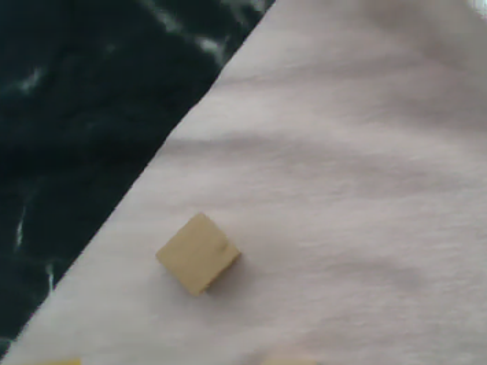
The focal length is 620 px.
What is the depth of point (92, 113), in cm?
33.5
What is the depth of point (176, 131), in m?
0.335
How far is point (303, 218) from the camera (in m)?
0.335
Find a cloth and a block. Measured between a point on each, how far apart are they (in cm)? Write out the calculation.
Cloth: pixel (375, 151), depth ≈ 33.4 cm
Block: pixel (198, 253), depth ≈ 30.7 cm
Difference in the image plane ≈ 10.6 cm
Depth difference = 33.4 − 30.7 = 2.7 cm
Straight-line distance = √(difference in the image plane² + depth difference²) = √(10.6² + 2.7²) = 10.9 cm
